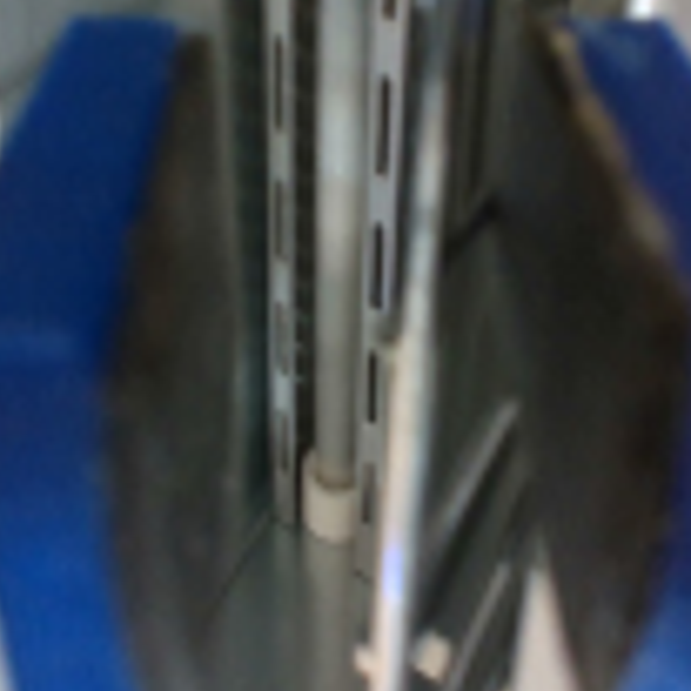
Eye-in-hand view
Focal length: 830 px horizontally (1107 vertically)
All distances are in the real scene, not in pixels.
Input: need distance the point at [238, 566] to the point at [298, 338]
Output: It's about 1.7 inches.
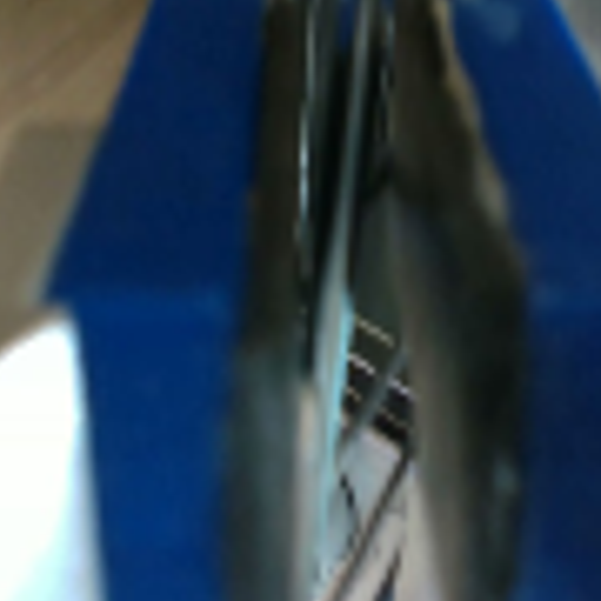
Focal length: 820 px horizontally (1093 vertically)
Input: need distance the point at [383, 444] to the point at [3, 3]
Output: It's about 5.4 inches.
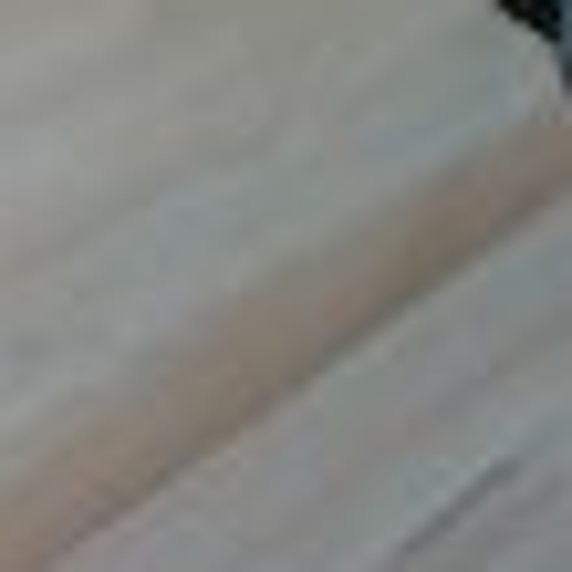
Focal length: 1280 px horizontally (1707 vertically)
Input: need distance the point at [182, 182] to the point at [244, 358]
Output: It's about 2.1 inches.
